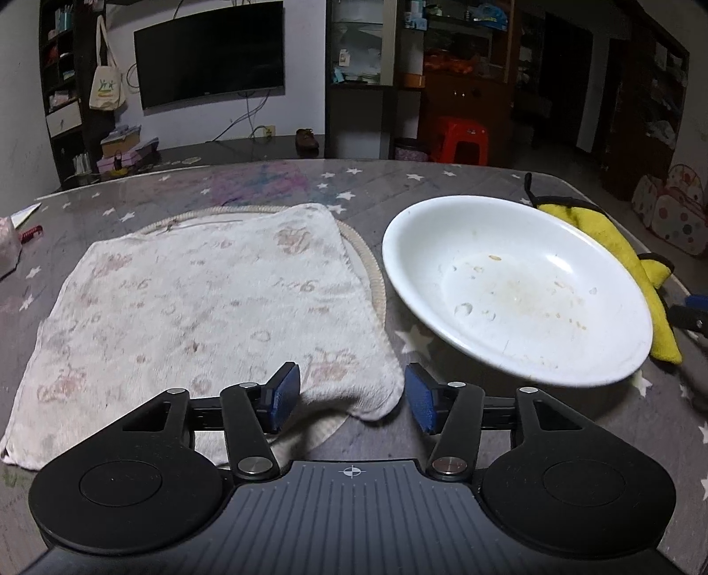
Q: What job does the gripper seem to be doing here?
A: Possibly folding or spreading a cloth
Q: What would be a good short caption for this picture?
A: Gripper above a cloth and white dish
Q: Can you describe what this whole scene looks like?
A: A black gripper with blue-tipped fingers reaches over a grey, star-patterned table in a home. A pale patterned cloth is spread on the left, and a white oval dish sits on the right with something yellow and black behind it. In the background there is a wall-mounted TV, dark wooden cabinets and a red plastic stool.
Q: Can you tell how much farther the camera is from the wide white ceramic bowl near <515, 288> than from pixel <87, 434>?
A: 118 mm
